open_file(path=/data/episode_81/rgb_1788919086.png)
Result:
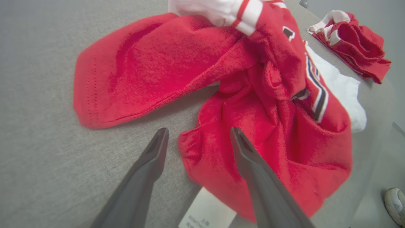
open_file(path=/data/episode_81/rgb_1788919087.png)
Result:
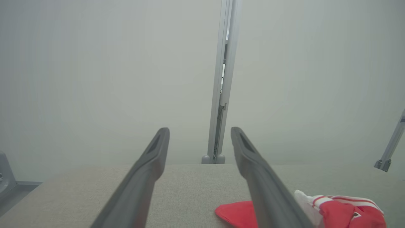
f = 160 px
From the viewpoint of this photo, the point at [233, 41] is 0.613 m away.
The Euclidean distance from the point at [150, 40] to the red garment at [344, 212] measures 0.694 m.
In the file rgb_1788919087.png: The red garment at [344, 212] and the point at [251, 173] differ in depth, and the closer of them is the point at [251, 173].
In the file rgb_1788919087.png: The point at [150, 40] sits 0.572 m from the camera.
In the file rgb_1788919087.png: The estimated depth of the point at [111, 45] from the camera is 0.562 m.
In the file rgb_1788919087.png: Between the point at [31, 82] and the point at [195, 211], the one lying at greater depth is the point at [31, 82].
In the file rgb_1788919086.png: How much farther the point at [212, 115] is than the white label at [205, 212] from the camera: 0.030 m.
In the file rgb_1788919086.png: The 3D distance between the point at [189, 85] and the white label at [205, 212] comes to 0.100 m.
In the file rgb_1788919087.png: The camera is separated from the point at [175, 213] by 0.288 m.
